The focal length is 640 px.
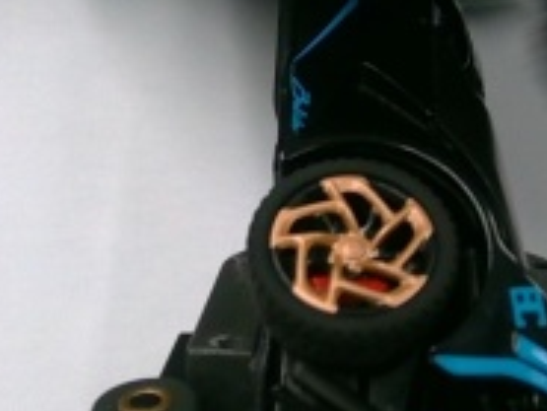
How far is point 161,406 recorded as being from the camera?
7.0 cm

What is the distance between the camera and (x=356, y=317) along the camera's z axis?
0.233 ft

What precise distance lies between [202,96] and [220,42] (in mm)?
19

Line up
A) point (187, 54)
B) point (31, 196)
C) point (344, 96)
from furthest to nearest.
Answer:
1. point (187, 54)
2. point (31, 196)
3. point (344, 96)

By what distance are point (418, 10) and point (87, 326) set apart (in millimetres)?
89

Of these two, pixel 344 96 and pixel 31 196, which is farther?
pixel 31 196

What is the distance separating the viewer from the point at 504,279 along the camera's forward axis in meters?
0.075

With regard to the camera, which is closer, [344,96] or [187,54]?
[344,96]

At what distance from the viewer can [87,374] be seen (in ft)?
0.420

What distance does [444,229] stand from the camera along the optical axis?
75 millimetres

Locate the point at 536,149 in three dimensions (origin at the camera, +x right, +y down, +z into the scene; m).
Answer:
(0.063, -0.014, 0.151)

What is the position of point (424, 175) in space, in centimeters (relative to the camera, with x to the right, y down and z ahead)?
(2.0, -0.4, 8.3)

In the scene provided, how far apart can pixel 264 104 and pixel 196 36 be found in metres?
0.031

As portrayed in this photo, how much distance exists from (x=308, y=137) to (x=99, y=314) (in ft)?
0.226

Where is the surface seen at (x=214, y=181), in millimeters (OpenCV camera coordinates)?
(-13, -5, 151)

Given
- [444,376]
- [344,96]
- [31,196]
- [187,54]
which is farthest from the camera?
[187,54]

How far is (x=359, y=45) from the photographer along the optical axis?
0.095m

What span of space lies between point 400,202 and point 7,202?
106mm

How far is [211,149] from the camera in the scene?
0.156 metres

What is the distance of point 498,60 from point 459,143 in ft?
0.307

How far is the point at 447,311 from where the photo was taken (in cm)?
7.3

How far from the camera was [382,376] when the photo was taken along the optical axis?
71 mm

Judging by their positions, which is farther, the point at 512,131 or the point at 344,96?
the point at 512,131
